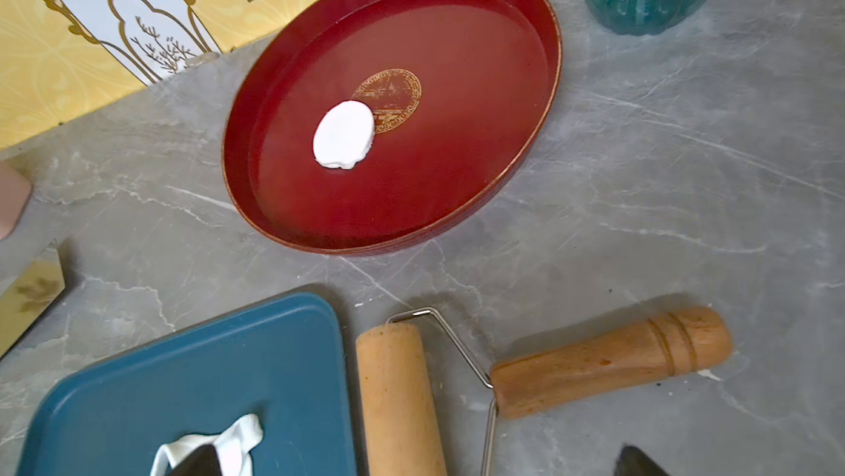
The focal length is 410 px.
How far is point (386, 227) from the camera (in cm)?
30.9
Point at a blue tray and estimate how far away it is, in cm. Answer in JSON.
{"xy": [261, 362], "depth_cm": 29.2}
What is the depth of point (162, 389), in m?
0.31
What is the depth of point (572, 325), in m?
0.24
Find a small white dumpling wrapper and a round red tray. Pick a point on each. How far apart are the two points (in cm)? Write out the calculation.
Small white dumpling wrapper: at (343, 139), depth ≈ 35.5 cm
Round red tray: at (435, 41), depth ≈ 38.2 cm
Offset across the image ≈ 12.3 cm
Depth offset = 38.2 − 35.5 = 2.7 cm
Total distance = √(offset across the image² + depth offset²) = √(12.3² + 2.7²) = 12.6 cm
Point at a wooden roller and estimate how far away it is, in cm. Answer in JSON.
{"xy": [682, 342], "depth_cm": 19.7}
